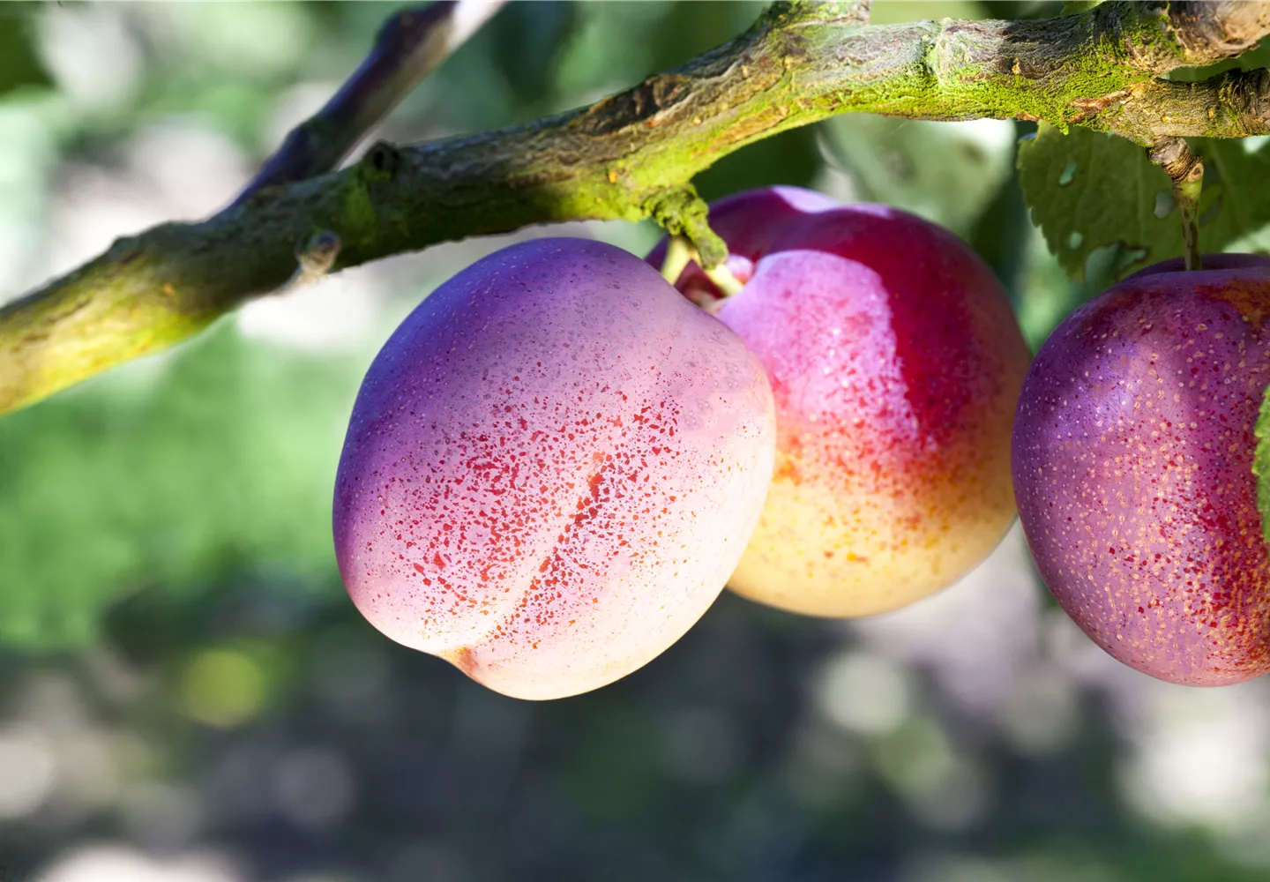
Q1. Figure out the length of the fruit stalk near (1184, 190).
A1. The real-world length of the fruit stalk near (1184, 190) comes to approximately 1.4 cm.

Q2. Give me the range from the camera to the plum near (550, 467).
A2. Looking through the camera, the plum near (550, 467) is about 16.9 cm away.

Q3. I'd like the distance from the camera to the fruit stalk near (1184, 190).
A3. The depth of the fruit stalk near (1184, 190) is 16.7 cm.

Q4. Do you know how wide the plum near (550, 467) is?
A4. The plum near (550, 467) is approximately 4.5 cm in width.

